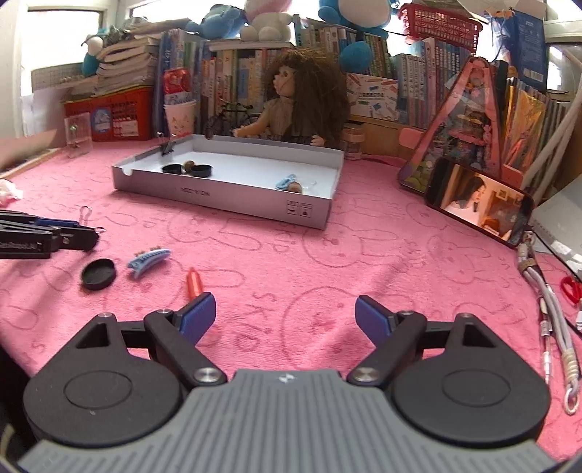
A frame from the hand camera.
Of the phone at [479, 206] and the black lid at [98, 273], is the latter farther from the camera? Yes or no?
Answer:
No.
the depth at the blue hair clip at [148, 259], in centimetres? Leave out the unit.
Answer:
19.6
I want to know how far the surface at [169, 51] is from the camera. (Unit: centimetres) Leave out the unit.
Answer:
51.9
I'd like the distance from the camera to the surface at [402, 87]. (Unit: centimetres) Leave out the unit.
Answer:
50.4
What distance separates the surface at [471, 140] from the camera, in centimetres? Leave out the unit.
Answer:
32.9
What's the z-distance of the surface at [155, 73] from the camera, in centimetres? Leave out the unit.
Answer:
55.9
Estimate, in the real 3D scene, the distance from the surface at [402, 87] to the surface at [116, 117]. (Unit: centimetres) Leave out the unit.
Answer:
74.7
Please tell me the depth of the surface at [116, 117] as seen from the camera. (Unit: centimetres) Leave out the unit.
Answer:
60.5
